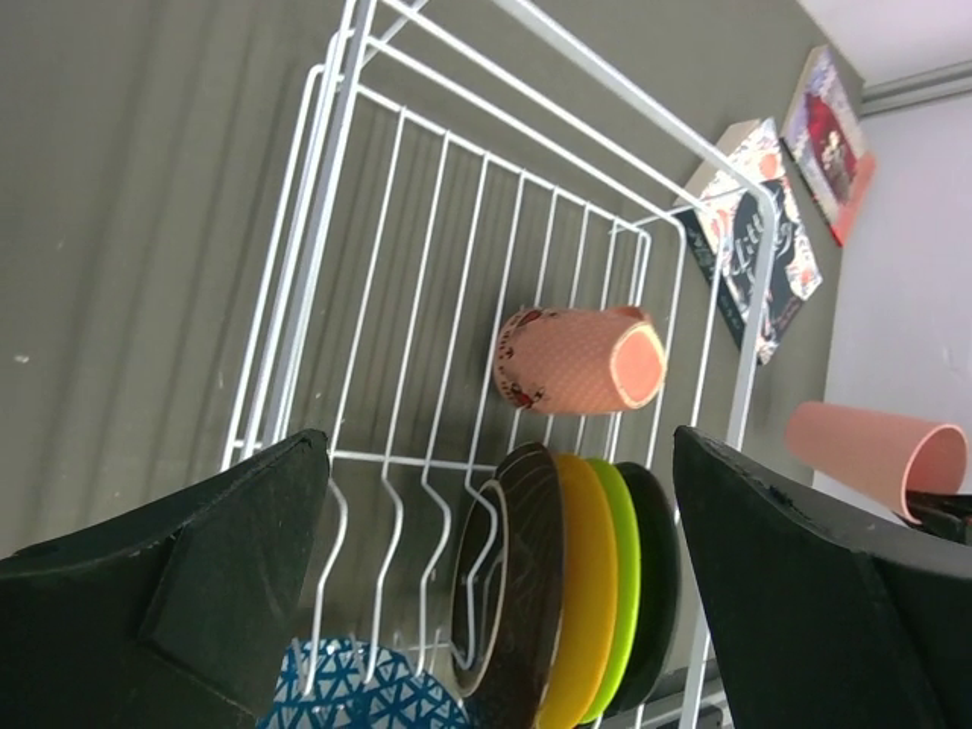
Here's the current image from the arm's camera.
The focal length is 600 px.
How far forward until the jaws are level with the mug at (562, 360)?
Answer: approximately 133 mm
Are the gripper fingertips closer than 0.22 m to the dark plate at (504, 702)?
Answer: yes
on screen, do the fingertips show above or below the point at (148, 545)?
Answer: above
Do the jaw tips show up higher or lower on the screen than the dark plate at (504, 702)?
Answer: higher
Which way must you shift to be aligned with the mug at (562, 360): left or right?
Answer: right
